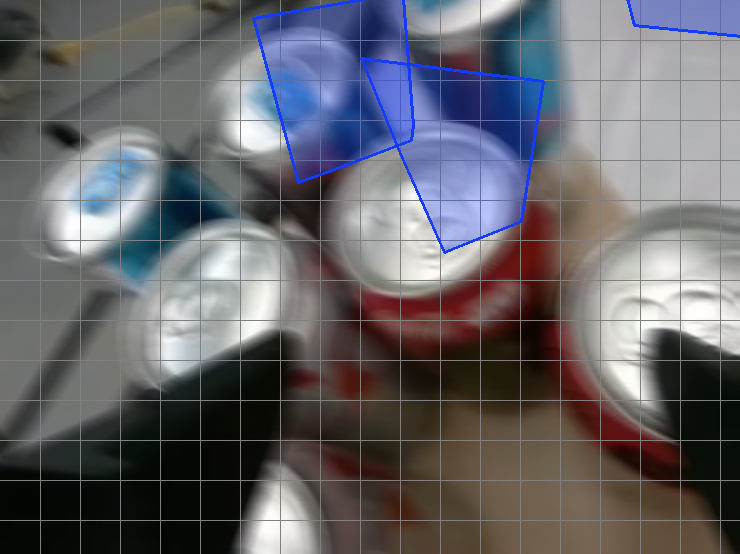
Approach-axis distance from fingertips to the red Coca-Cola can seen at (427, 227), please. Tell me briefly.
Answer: Roughly 3.4 centimeters ahead of the tips.
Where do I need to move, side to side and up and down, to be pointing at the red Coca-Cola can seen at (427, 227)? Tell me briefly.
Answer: Adjust 0.8 centimeters to the left and 1.6 centimeters up.
